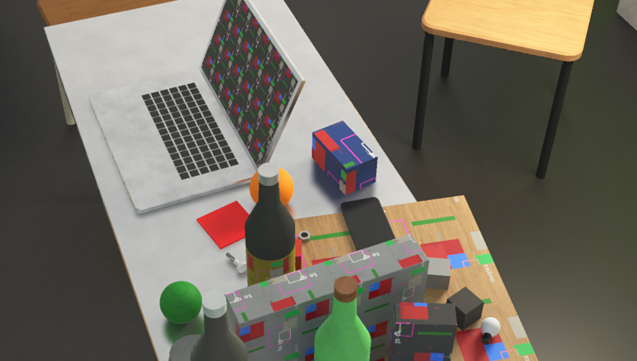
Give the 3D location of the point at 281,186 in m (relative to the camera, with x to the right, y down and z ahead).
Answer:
(-0.065, 0.010, 1.704)

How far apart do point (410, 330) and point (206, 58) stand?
2.828ft

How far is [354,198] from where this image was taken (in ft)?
5.821

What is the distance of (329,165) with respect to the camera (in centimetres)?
179.2

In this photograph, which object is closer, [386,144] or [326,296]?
[326,296]

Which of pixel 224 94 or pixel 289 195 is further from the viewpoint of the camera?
pixel 224 94

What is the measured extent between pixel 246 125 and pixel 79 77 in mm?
410

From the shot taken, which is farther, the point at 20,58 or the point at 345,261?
the point at 20,58

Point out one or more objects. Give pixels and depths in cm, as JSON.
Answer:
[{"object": "laptop", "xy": [203, 115], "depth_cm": 191.5}, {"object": "phone", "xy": [366, 222], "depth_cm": 171.7}]

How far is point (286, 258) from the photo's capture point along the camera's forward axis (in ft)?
4.832

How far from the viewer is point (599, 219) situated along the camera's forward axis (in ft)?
9.118

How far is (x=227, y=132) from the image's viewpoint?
6.166 feet

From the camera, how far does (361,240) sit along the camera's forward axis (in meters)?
1.687

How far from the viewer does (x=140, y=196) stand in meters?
1.750

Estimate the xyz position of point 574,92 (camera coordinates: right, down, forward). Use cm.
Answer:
(83.7, -28.6, 319.1)

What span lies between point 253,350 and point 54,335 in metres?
1.241

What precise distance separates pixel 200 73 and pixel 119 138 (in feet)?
0.802

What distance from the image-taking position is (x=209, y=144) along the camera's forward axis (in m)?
1.854
